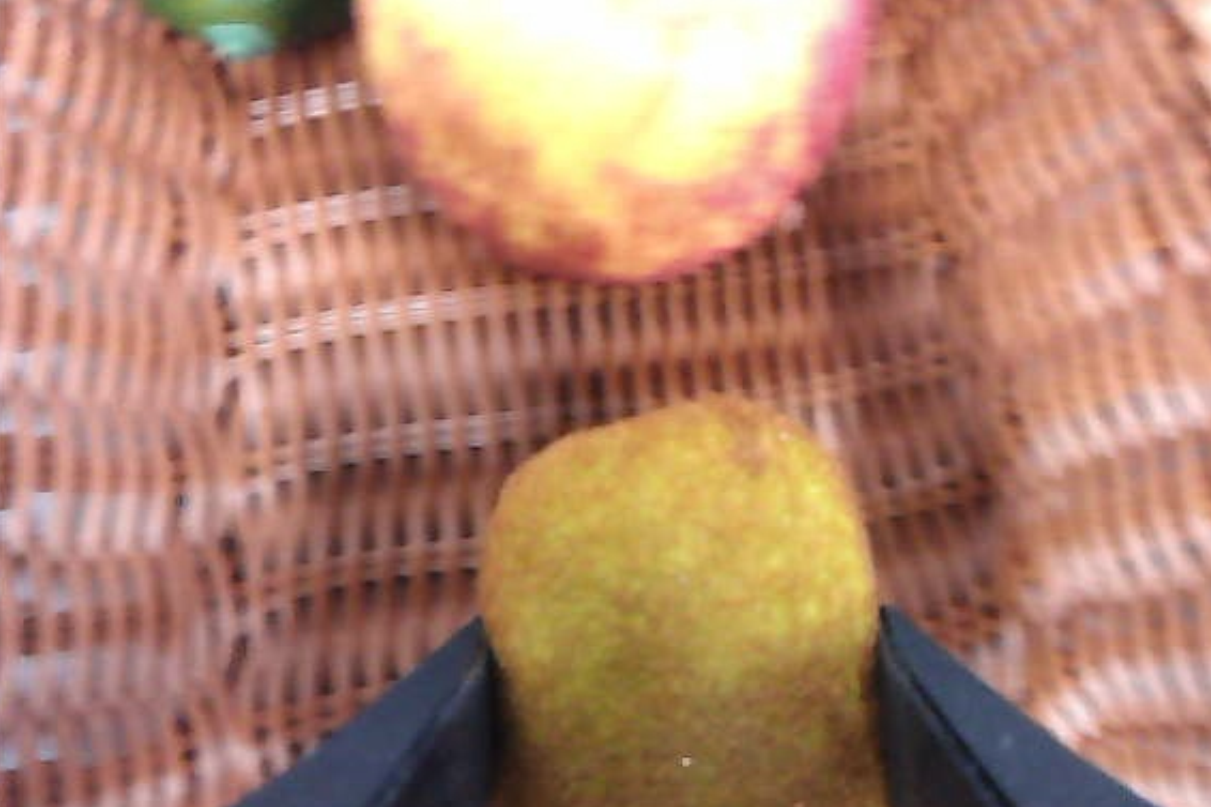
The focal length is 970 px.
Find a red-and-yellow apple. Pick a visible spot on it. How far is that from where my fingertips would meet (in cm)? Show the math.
Where the fingertips would meet: pixel (698, 641), depth ≈ 12.3 cm
Red-and-yellow apple: pixel (615, 75), depth ≈ 11.6 cm
Ahead = object depth − fingertip depth = 11.6 − 12.3 = -0.7 cm
Right of the fingertips ≈ -1.0 cm
Down from the fingertips ≈ -6.9 cm
Distance = √(ahead² + right² + down²) = √((-0.7)² + (-1.0)² + (-6.9)²) = 7.0 cm
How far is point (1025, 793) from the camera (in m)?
0.080
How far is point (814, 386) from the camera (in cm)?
17.5
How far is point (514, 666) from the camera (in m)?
0.108
